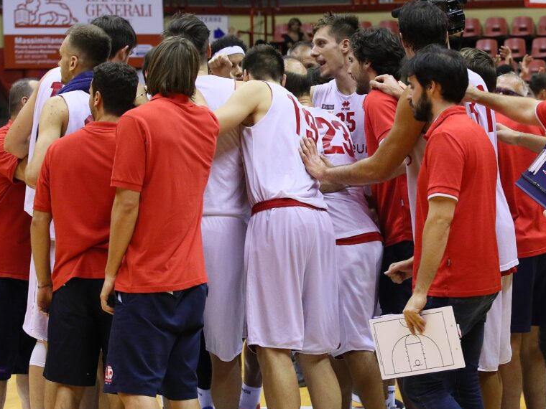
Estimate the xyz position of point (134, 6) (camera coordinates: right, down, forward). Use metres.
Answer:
(-2.81, -4.02, 17.36)

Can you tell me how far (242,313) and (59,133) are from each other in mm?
1214

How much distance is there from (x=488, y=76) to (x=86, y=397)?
103 inches

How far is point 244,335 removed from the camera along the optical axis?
4.31 meters

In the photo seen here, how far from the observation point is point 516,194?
4678 millimetres

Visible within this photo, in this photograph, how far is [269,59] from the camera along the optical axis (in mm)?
4239

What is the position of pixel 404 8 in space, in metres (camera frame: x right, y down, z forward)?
(0.61, -0.92, 3.95)

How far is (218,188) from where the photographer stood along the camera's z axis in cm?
409

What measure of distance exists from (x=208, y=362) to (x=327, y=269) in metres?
0.88

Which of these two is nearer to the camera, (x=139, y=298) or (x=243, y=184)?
(x=139, y=298)

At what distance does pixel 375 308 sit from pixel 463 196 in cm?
117

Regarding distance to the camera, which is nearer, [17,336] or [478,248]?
[478,248]

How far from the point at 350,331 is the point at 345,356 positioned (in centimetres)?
17

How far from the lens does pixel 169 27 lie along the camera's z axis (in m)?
4.36

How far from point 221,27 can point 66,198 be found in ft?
48.0

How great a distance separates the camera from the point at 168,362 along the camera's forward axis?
360 centimetres

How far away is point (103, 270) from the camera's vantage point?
3.72 m

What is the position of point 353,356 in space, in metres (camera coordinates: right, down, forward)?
(0.40, 0.77, 4.29)

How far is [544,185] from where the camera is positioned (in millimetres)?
3230

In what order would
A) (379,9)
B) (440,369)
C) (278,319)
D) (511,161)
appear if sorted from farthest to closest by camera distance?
1. (379,9)
2. (511,161)
3. (278,319)
4. (440,369)

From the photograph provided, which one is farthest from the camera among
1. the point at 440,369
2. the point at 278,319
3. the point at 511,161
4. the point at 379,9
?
the point at 379,9

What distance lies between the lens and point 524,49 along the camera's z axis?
16.9m

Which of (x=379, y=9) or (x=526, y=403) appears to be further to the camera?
(x=379, y=9)
